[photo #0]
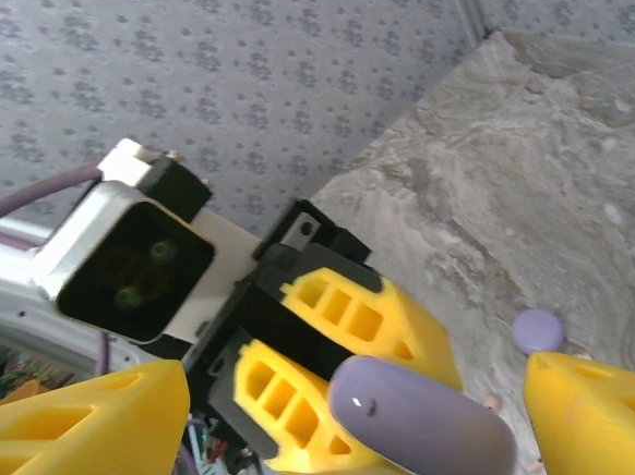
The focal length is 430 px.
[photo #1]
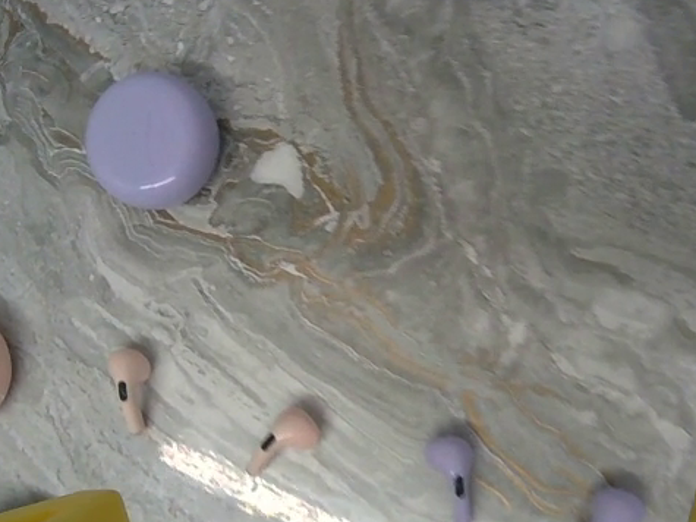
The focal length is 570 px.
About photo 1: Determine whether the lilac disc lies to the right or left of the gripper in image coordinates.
Left.

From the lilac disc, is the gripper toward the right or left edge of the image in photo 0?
Left.

